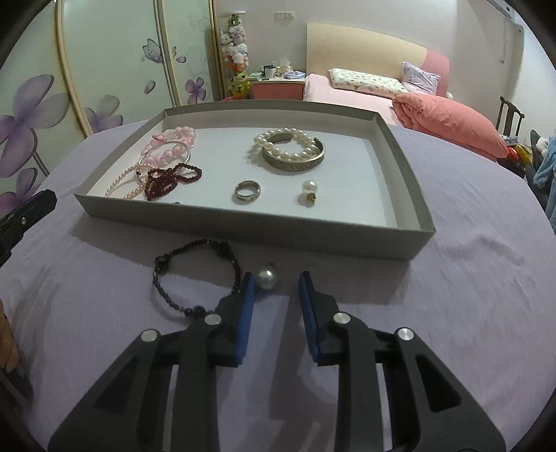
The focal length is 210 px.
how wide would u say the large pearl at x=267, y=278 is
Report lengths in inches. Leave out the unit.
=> 0.6
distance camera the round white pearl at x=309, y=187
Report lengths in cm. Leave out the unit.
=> 16.8
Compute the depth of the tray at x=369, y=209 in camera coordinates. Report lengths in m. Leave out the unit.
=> 0.166
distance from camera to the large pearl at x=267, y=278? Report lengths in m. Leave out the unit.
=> 0.123
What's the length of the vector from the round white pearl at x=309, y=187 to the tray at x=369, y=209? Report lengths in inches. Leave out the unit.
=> 2.1
